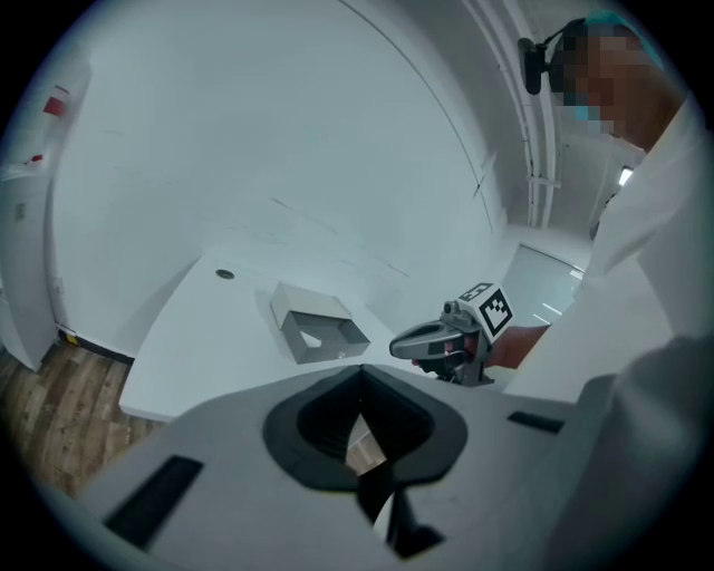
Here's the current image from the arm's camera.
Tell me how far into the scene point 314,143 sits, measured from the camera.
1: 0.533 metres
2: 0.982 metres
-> 1: 0.533 metres
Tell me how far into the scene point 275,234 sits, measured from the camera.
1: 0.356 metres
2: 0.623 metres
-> 2: 0.623 metres
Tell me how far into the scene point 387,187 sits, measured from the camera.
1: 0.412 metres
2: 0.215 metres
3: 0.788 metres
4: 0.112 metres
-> 3: 0.788 metres
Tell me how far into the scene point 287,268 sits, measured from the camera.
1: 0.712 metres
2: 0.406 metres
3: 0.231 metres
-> 1: 0.712 metres
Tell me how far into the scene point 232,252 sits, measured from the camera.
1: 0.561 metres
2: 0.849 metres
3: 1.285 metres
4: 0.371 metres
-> 1: 0.561 metres
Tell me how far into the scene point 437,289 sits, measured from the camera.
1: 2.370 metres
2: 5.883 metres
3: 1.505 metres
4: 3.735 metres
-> 3: 1.505 metres
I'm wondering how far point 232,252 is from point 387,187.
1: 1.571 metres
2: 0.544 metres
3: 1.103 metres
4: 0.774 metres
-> 4: 0.774 metres
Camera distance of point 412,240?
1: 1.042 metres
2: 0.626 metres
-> 1: 1.042 metres
